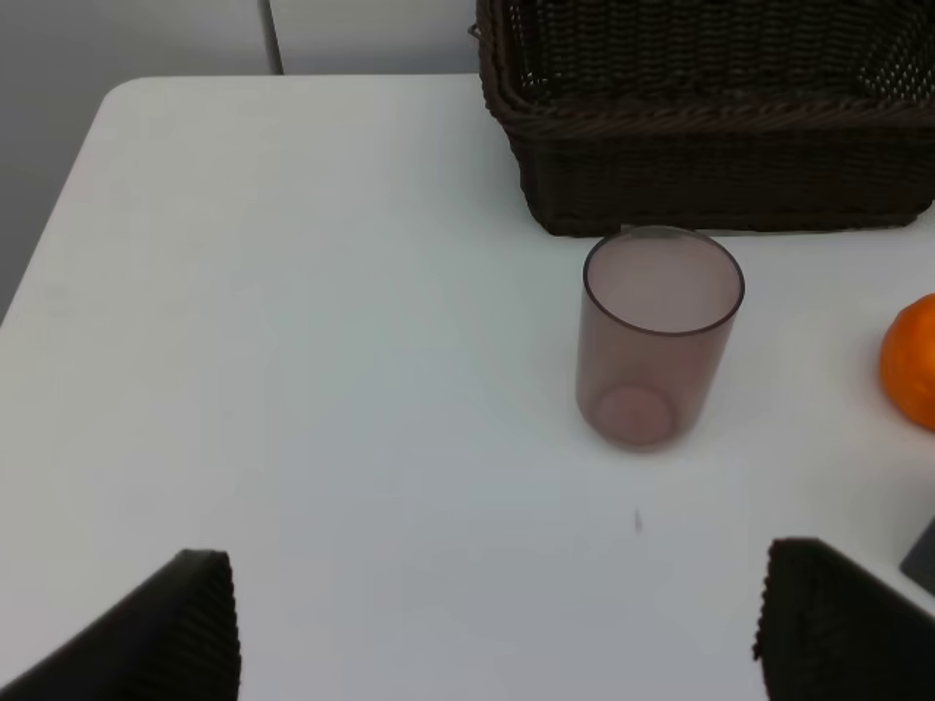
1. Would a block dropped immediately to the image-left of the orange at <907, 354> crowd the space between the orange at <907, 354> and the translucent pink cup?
yes
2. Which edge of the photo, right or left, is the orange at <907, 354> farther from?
left
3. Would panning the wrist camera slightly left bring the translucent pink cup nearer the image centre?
no
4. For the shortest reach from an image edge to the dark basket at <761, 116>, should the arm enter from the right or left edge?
right
